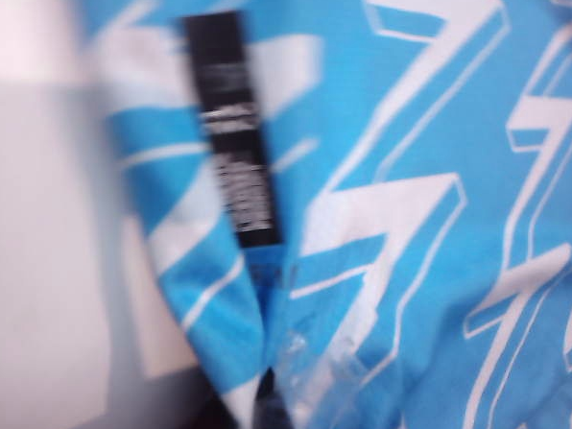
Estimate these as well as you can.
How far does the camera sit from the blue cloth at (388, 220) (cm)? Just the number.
13.8
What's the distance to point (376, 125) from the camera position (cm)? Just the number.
13.7
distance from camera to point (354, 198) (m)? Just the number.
0.130
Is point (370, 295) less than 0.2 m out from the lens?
Yep.
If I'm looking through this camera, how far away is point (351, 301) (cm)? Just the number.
12.7
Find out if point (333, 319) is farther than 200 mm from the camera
Nope.
